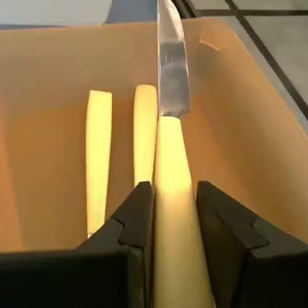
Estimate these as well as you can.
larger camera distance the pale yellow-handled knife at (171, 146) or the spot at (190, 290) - The pale yellow-handled knife at (171, 146).
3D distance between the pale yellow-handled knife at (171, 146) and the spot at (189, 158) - 4.7 inches.
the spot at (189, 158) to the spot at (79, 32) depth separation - 1.8 inches.
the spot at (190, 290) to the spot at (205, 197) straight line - 1.1 inches.
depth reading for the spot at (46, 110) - 8.4 inches.
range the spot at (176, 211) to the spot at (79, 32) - 5.6 inches.
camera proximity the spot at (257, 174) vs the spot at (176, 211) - The spot at (176, 211).
